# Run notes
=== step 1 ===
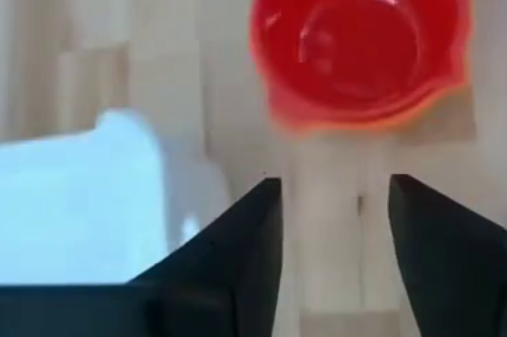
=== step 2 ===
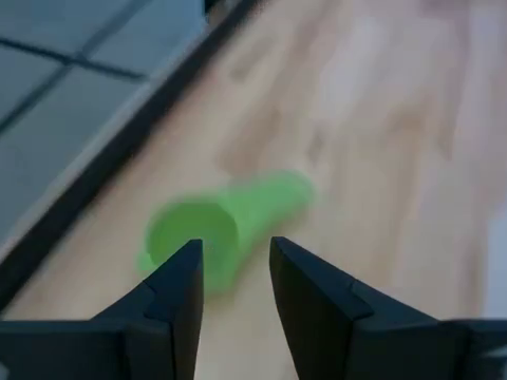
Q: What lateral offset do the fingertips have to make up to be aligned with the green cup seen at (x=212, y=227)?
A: Left: 0.2 in
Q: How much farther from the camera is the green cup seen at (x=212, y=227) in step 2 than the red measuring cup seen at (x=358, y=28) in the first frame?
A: 1.6 in
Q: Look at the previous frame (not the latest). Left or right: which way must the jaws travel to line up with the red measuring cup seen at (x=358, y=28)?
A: Right
